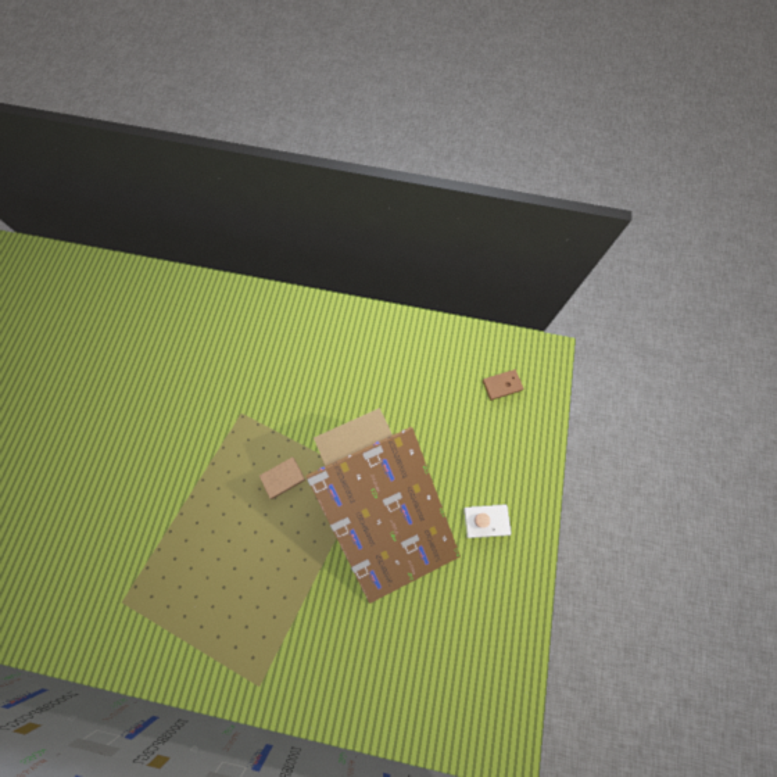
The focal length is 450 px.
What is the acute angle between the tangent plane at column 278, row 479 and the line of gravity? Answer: about 90°
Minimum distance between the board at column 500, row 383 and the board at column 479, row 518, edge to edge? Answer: about 0.186 meters
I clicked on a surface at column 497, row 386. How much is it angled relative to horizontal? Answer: about 1°
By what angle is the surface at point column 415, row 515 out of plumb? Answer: about 52°
